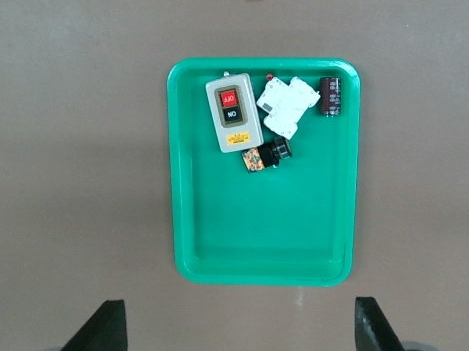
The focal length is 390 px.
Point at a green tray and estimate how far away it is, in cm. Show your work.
Location: (271, 225)
Edge pixels: (263, 58), (263, 283)
Apparent size = 283 − 58 = 225 px
Physical size ≈ 32.9 cm
Distance from the camera = focal length × physical size ÷ apparent size = 390 × 32.9 ÷ 225 = 57.0 cm
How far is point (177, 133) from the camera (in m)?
0.54
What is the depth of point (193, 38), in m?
0.54
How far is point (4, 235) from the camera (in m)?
0.62
